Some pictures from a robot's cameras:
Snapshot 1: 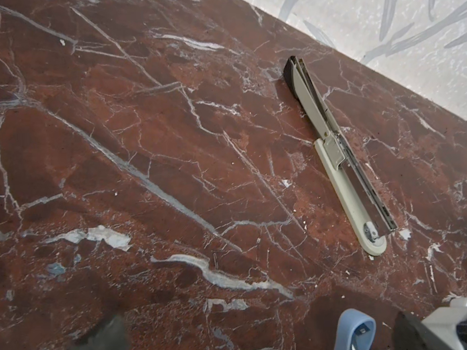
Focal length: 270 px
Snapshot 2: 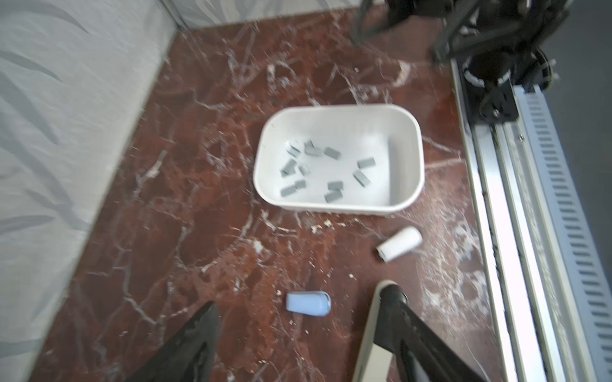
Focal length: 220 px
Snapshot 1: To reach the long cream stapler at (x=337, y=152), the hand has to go right.
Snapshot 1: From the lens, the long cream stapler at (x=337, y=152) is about 34 centimetres away.
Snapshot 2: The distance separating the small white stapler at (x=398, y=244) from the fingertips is 24 centimetres.
